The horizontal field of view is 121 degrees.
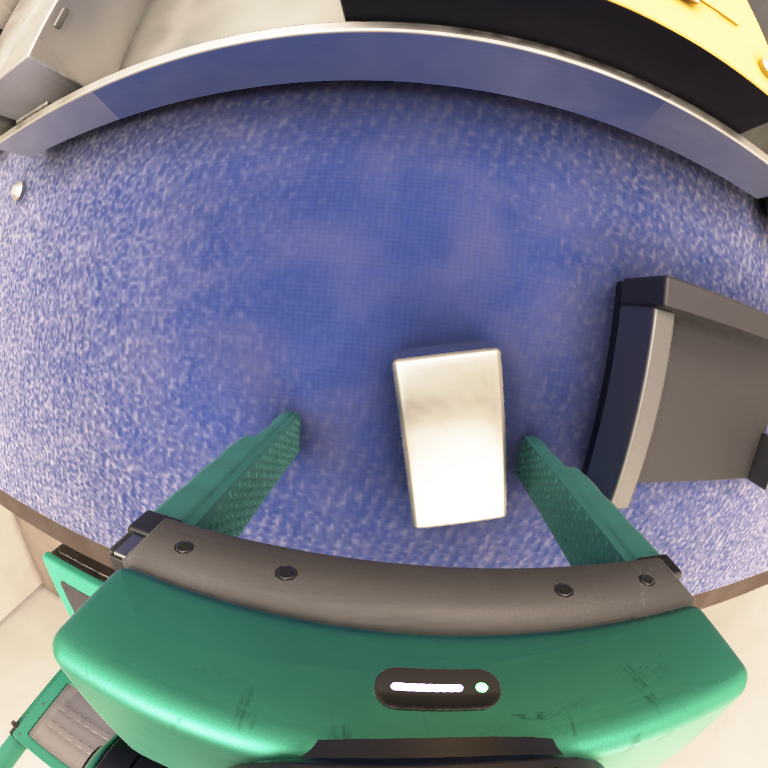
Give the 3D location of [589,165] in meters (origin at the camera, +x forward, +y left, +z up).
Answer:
(0.163, -0.121, 0.128)

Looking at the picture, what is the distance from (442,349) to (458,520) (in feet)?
0.286

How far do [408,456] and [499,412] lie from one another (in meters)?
0.047

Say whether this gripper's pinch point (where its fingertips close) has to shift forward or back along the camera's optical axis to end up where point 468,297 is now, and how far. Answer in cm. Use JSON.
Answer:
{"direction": "back", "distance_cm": 1.9}

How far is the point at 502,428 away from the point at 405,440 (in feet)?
0.151

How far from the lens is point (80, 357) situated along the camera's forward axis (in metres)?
0.208

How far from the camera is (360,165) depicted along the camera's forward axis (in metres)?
0.173

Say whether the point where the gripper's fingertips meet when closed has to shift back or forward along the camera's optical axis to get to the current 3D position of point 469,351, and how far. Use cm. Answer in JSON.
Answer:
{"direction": "back", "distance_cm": 4.7}

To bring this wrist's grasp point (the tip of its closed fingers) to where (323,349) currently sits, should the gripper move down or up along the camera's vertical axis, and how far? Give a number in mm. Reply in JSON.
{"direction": "up", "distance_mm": 54}

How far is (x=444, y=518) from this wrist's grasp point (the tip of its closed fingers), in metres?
0.047

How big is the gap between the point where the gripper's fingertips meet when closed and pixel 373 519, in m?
0.056

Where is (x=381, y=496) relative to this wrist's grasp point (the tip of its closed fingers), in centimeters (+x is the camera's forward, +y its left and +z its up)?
(0.8, 1.7, -3.3)

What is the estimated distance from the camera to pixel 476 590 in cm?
6.4

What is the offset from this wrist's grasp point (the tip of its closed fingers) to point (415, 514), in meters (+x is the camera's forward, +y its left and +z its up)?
(-0.029, -0.001, -0.031)

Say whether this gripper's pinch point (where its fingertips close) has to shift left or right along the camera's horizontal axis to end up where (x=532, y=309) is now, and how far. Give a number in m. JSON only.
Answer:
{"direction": "right", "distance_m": 0.066}

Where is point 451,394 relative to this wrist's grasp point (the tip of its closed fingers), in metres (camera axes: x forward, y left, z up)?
(-0.043, -0.015, 0.030)

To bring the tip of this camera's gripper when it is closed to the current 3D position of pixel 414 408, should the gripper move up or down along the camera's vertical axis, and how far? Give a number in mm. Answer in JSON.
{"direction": "up", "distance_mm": 24}

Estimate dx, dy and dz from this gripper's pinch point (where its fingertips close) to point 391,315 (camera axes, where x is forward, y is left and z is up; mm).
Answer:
(-15, 11, 71)

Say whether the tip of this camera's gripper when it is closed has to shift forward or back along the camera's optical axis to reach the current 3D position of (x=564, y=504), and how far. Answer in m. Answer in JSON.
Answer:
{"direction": "back", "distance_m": 0.070}

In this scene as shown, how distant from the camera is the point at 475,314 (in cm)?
18.7
